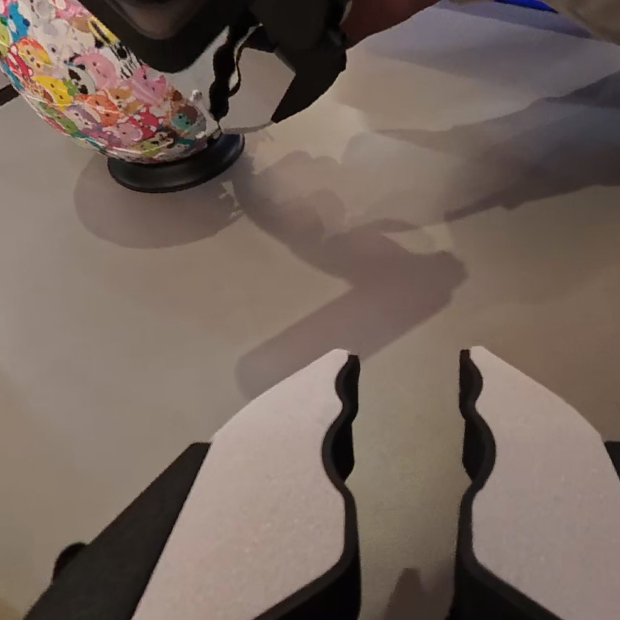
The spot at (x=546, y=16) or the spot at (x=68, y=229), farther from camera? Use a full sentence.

Comparing how far the spot at (x=546, y=16) and the spot at (x=68, y=229) are from the camera, the farther is the spot at (x=546, y=16).

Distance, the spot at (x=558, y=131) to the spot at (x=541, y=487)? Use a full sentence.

The 3D distance between the spot at (x=558, y=131) and the spot at (x=541, y=487) comes to 13.1 inches.

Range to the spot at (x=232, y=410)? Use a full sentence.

The camera is separated from the spot at (x=232, y=410) by 9.7 inches.

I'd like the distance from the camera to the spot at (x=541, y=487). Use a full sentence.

Seen from the camera, the spot at (x=541, y=487) lies at a depth of 2.9 inches.

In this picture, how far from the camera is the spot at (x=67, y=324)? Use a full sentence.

The picture puts the spot at (x=67, y=324) at a depth of 12.0 inches.

